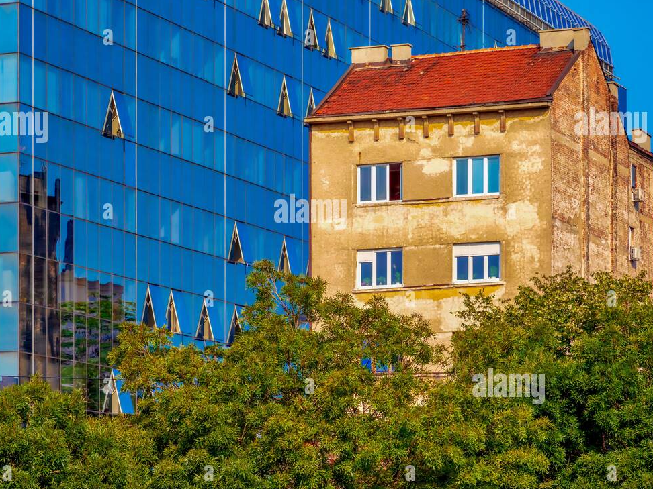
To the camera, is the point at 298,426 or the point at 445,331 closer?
the point at 298,426

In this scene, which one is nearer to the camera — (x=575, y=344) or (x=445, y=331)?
(x=575, y=344)

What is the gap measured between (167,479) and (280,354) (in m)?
6.13

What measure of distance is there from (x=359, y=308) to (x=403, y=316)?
167 centimetres

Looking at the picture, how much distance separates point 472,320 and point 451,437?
58.7ft

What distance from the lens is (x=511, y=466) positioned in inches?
2224

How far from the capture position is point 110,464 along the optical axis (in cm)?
5620

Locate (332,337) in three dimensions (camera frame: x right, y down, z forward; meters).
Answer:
(0.20, 2.98, 60.60)

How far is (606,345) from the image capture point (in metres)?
59.9

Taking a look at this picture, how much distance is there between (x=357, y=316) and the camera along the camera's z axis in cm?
6107

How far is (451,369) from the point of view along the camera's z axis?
6263cm

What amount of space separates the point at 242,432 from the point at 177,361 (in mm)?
4710

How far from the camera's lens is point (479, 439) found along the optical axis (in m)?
56.0

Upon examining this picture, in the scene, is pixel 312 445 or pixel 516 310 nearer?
pixel 312 445

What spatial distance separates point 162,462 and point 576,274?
85.6 feet

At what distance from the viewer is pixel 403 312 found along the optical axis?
7997 centimetres

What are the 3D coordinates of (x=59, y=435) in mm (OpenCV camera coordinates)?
(-8004, 5739, 56499)

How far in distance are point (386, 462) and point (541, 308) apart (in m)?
13.6

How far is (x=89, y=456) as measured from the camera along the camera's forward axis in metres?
56.5

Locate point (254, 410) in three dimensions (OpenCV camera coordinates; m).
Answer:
(-2.16, 5.02, 57.08)

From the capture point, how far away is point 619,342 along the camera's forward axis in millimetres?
59927
